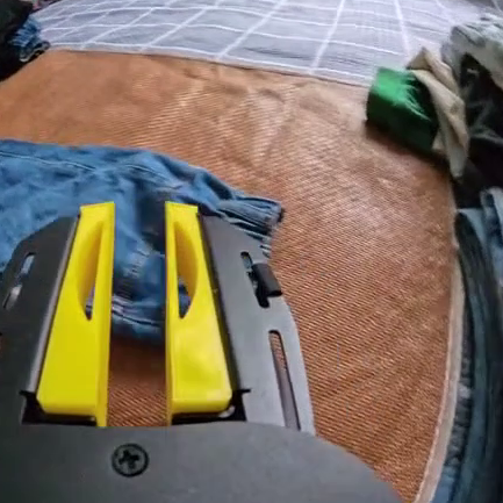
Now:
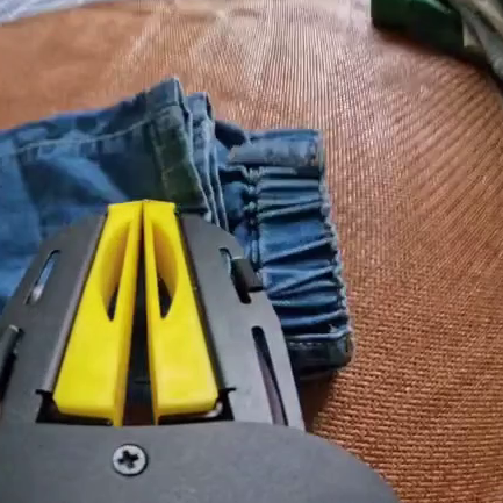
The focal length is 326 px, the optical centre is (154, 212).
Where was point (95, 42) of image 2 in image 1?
[150, 91]
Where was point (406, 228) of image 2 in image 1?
[330, 271]
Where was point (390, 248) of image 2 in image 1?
[315, 281]
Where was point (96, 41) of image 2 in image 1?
[151, 91]
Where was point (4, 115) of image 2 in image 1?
[69, 135]
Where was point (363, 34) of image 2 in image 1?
[353, 128]
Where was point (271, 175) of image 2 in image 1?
[242, 219]
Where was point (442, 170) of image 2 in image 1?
[373, 239]
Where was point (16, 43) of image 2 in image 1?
[85, 73]
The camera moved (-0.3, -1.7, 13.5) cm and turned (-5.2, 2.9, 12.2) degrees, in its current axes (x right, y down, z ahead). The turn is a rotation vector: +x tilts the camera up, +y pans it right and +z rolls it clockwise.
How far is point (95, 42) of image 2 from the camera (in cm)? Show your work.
Match in image 1: (150, 91)
Lens distortion: too large to triangulate
Estimated depth ≈ 48.6 cm
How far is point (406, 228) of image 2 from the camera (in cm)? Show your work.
Match in image 1: (330, 271)
Lens distortion: too large to triangulate
Estimated depth ≈ 19.4 cm
